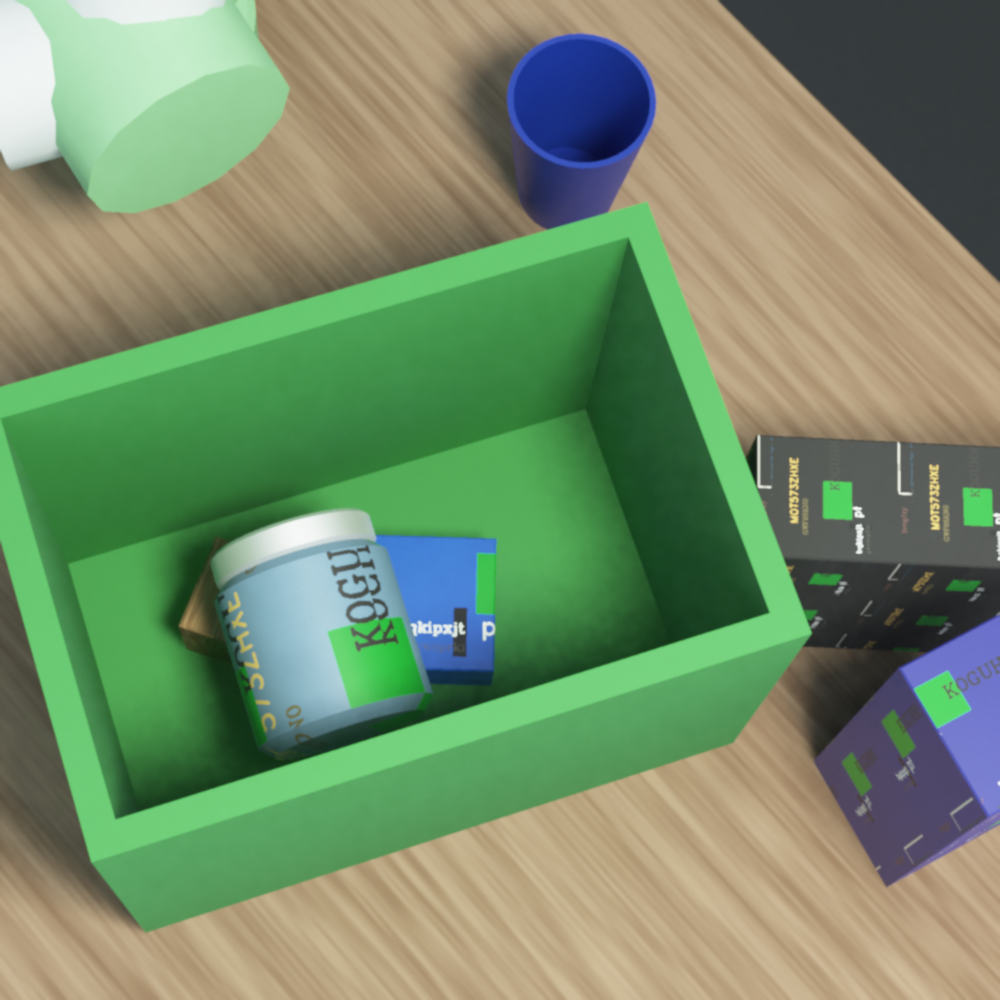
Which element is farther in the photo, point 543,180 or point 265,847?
point 543,180

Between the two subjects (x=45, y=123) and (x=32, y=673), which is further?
(x=32, y=673)

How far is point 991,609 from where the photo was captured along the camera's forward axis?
1089 millimetres

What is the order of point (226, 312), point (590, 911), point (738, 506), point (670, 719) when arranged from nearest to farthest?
point (738, 506)
point (670, 719)
point (590, 911)
point (226, 312)

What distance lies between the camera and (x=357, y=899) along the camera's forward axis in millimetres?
1120

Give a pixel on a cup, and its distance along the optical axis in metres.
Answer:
[576, 122], 1.219 metres

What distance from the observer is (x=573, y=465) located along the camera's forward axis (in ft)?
3.901

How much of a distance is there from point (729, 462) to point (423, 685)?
0.183m

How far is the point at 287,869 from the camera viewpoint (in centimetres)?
107.1

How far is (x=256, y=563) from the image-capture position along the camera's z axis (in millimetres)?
1040

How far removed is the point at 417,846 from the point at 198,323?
294 mm

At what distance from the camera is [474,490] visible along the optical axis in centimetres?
118.2

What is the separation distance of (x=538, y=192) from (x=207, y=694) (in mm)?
303

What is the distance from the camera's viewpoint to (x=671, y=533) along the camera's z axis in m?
1.084

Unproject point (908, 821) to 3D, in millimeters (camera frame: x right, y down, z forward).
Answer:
(184, 145, 1049)

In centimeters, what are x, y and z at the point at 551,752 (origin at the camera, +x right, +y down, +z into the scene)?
(2.2, 10.9, 100.7)

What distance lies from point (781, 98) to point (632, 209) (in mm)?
297

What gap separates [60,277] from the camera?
1.209 meters
